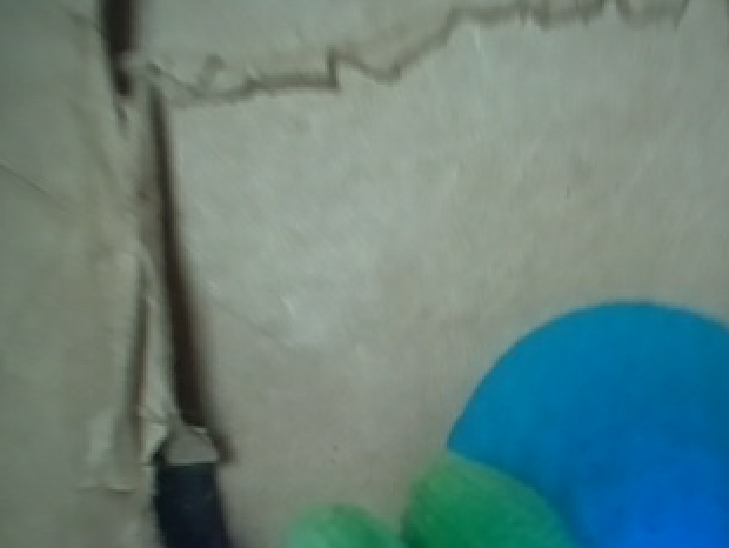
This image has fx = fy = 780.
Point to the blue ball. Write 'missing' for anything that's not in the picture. [652, 492]
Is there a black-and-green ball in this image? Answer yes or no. no
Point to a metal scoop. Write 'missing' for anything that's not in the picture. missing
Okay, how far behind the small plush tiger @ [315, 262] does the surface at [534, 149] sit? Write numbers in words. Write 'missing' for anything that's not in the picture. missing
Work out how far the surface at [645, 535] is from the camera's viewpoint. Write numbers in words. seventy-six millimetres
